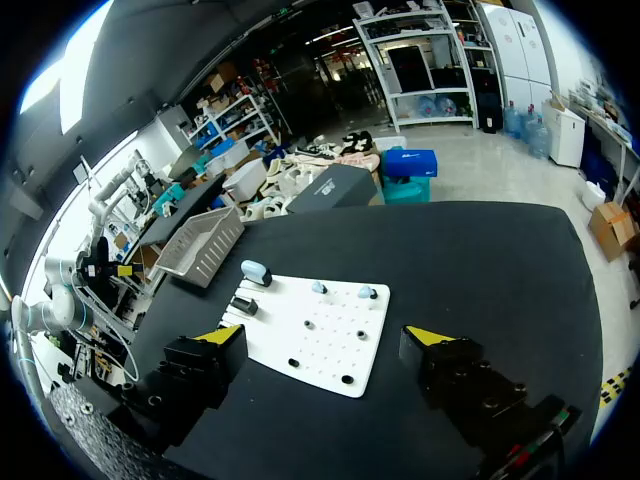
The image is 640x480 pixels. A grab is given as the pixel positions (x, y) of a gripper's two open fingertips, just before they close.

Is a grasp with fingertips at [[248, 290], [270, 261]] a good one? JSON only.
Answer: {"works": true}

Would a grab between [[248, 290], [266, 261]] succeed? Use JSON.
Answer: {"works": true}

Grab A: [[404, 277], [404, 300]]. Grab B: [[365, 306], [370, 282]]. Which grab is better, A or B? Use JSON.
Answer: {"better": "B", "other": "misses"}

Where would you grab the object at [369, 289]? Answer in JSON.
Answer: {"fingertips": [[366, 305], [370, 283]]}

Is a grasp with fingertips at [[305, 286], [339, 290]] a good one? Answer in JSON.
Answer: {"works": true}

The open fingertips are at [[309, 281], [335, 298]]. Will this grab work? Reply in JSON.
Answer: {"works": true}

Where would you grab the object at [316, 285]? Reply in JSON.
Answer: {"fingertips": [[316, 299], [325, 280]]}

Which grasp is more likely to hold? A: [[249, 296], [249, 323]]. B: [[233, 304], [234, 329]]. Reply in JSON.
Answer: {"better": "A", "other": "slips"}

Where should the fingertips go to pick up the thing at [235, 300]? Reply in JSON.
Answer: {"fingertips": [[234, 322], [260, 295]]}

